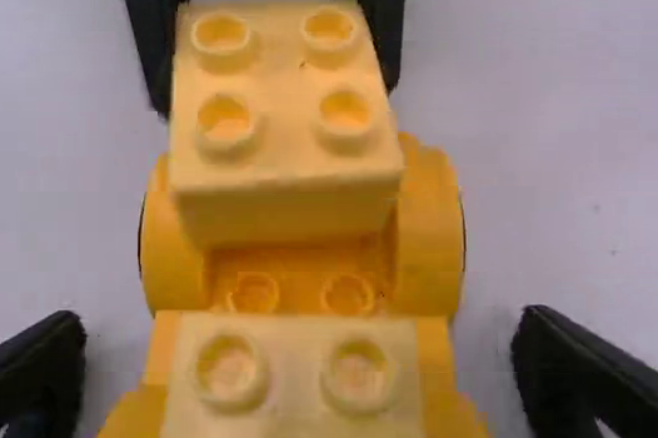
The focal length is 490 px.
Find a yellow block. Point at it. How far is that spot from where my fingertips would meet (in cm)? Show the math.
Where the fingertips would meet: pixel (302, 337), depth ≈ 9.5 cm
Yellow block: pixel (285, 150), depth ≈ 6.6 cm
Ahead = object depth - fingertip depth = 6.6 - 9.5 = -2.9 cm
Right of the fingertips ≈ -0.3 cm
Down from the fingertips ≈ -3.6 cm
Straight-line distance = √(ahead² + right² + down²) = √((-2.9)² + (-0.3)² + (-3.6)²) = 4.6 cm
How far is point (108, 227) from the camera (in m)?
0.119
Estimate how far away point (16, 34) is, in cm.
16.3
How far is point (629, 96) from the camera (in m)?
0.138
